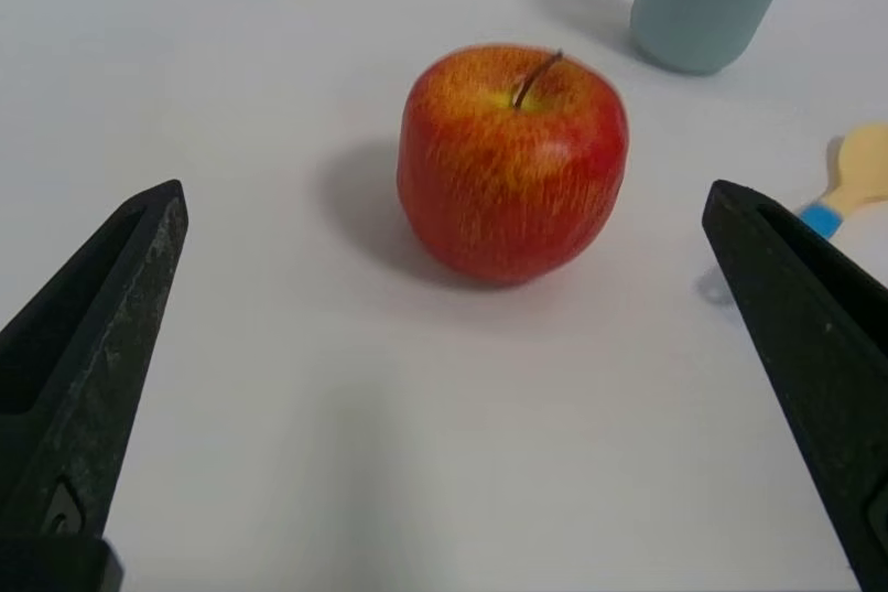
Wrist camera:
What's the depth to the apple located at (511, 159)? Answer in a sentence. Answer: The apple located at (511, 159) is at a depth of 21.1 cm.
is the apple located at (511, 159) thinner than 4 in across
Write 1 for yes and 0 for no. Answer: 1
